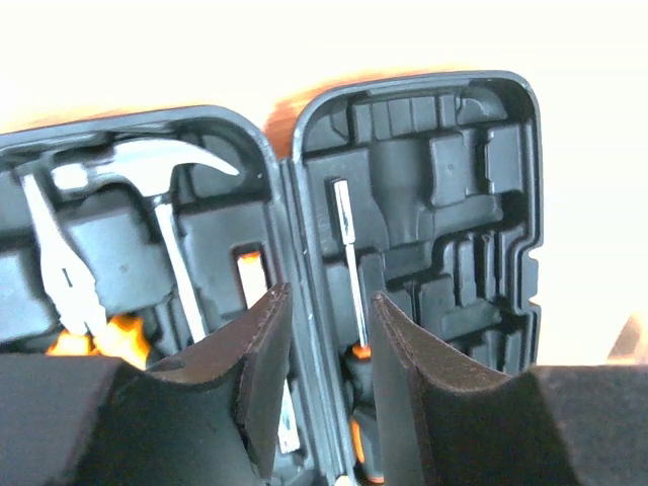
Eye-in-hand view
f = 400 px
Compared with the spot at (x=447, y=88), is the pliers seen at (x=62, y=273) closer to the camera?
Yes.
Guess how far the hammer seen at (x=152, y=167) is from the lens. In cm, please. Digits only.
18.0
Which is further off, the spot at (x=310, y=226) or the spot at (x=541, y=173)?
spot at (x=541, y=173)
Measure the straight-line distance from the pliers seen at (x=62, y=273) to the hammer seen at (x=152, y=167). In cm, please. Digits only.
6.0
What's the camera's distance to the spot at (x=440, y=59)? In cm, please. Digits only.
22.4
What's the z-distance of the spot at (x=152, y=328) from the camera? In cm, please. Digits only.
19.4
